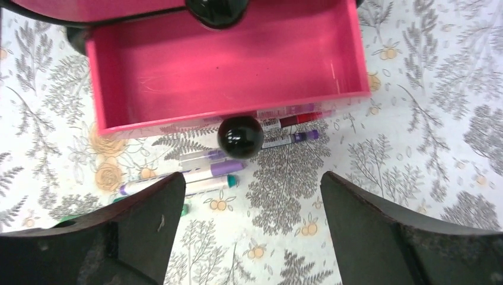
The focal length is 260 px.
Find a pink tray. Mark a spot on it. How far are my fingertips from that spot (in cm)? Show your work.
Where the fingertips would meet: at (252, 177), depth ≈ 14.9 cm
Pink tray: at (184, 75), depth ≈ 19.0 cm
Forward = object depth - fingertip depth = 19.0 - 14.9 = 4.1 cm
Right of the fingertips ≈ -5.1 cm
Down from the fingertips ≈ -7.0 cm
Straight-line distance = sqrt(forward^2 + right^2 + down^2) = sqrt(4.1^2 + (-5.1)^2 + (-7.0)^2) = 9.6 cm
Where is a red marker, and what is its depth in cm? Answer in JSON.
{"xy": [274, 124], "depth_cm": 25.7}
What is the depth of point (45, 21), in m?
0.128
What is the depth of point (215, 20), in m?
0.112
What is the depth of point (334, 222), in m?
0.127
